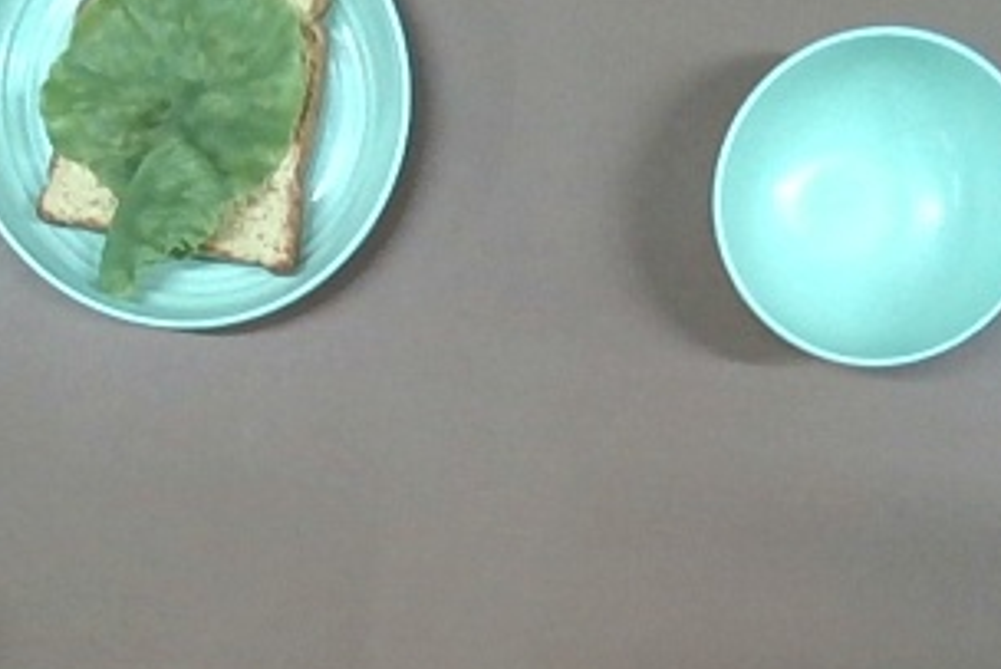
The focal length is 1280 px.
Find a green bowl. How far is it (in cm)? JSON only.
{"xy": [884, 169], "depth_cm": 55.3}
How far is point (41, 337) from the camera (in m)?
0.587
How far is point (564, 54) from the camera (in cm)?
56.2
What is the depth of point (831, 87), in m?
0.533
